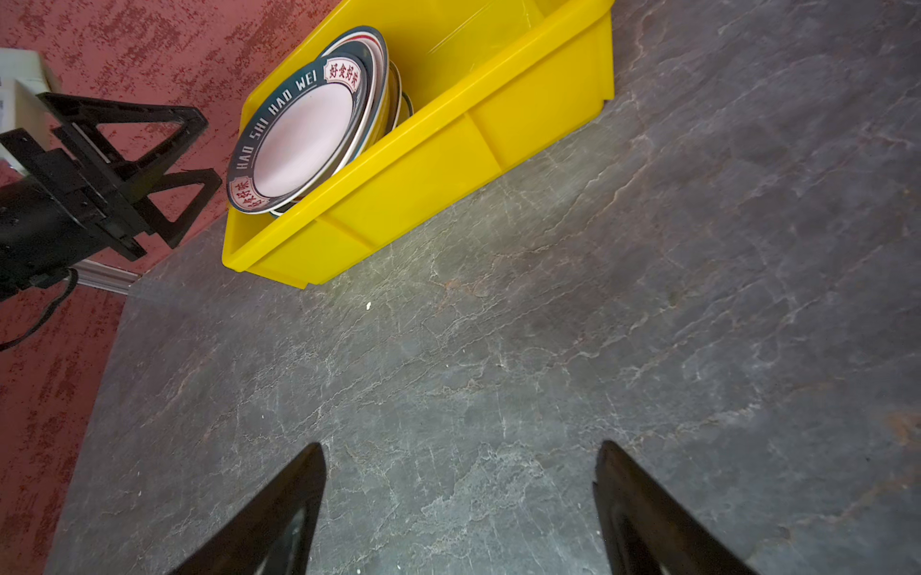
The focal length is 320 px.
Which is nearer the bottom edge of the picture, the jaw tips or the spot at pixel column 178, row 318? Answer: the jaw tips
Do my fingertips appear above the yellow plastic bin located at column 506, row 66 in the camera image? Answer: no
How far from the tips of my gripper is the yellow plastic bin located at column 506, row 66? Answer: 0.202m
